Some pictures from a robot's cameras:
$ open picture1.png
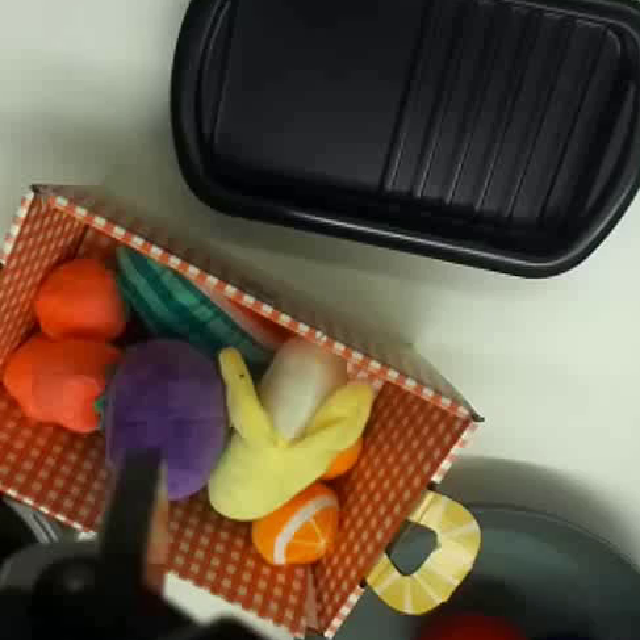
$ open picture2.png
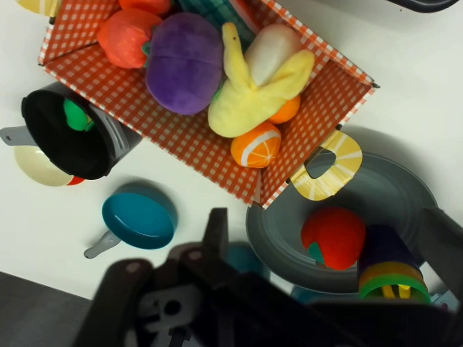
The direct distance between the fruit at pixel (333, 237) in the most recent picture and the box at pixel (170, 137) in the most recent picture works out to 22.9cm.
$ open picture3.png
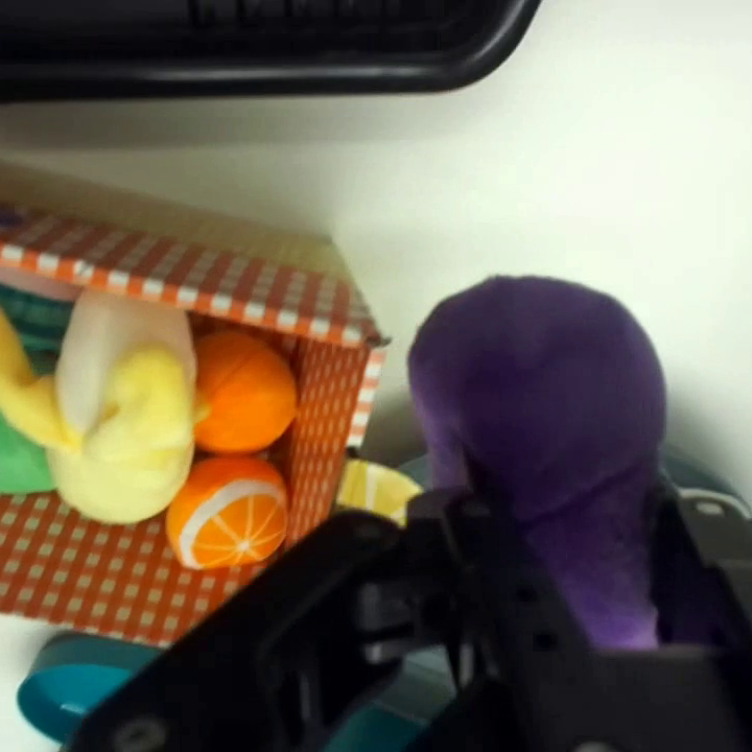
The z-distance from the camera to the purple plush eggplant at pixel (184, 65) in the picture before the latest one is 29.5cm.
